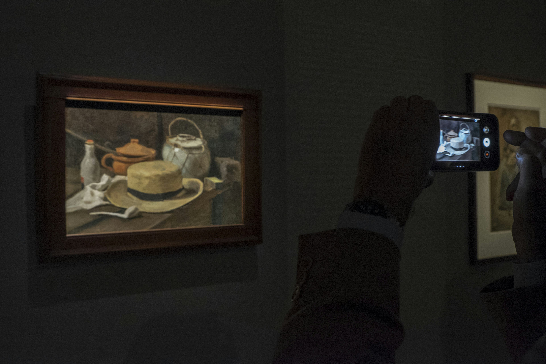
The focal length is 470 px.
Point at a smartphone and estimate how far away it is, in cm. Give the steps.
Pixel: (467, 142)
Opposite edges: (436, 151), (498, 133)
Apparent span = √((498 - 436)² + (151 - 133)²) = 65 px
Real span ≈ 8.2 cm
Depth = focal length × real span / apparent span = 470 × 8.2 / 65 = 59.3 cm
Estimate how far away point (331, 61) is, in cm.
85.7
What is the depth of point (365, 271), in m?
0.335
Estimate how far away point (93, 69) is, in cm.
69.6
